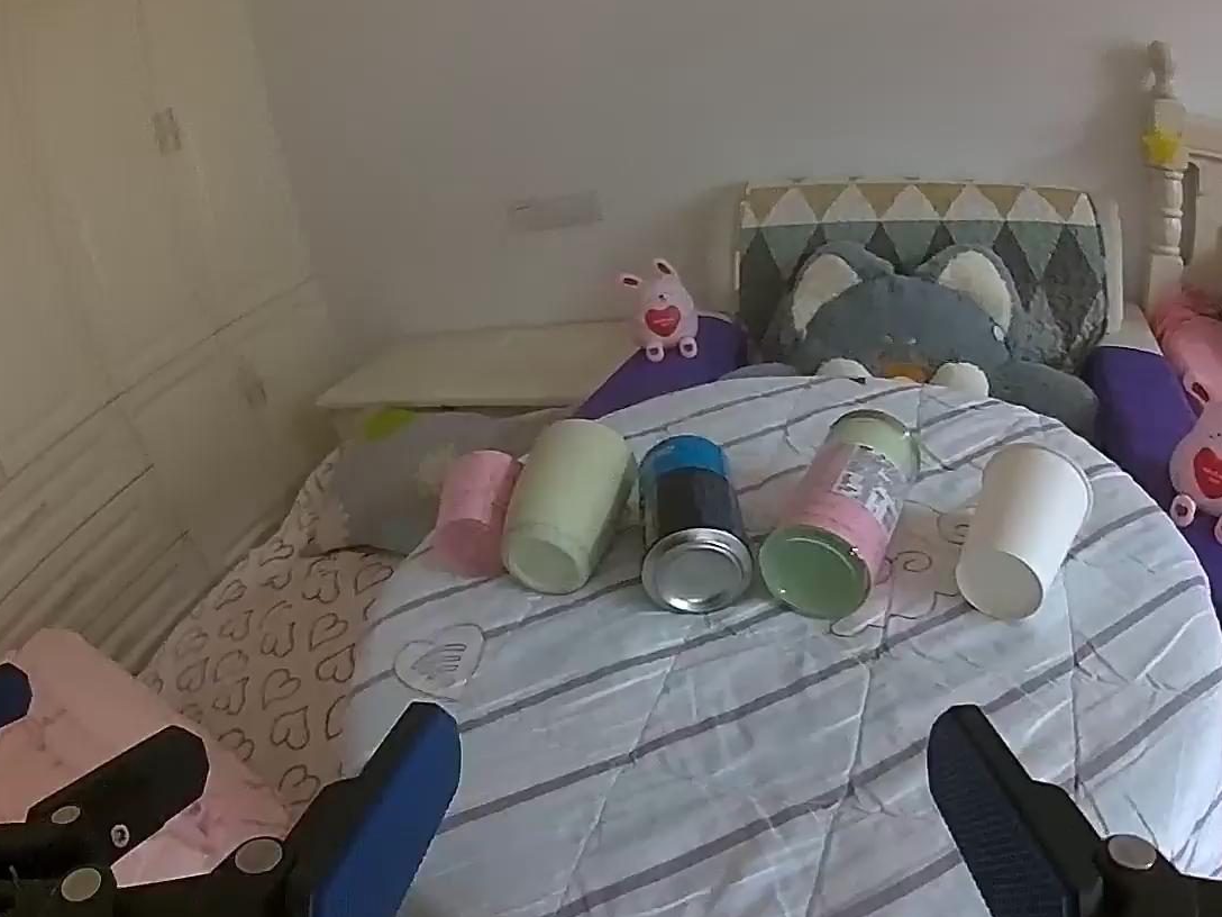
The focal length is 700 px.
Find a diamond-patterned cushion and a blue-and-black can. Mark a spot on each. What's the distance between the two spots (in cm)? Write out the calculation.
Diamond-patterned cushion: pixel (1045, 236), depth ≈ 98.7 cm
Blue-and-black can: pixel (695, 550), depth ≈ 38.7 cm
Gap across the image ≈ 78.4 cm
Depth gap = 98.7 − 38.7 = 60.0 cm
Distance = √(gap across the image² + depth gap²) = √(78.4² + 60.0²) = 98.7 cm
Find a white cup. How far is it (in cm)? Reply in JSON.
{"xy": [1032, 509], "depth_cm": 34.9}
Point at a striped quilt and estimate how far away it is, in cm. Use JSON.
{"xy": [695, 874], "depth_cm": 27.4}
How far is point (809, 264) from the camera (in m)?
1.11
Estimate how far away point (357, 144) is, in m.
1.58
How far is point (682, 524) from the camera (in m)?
0.39
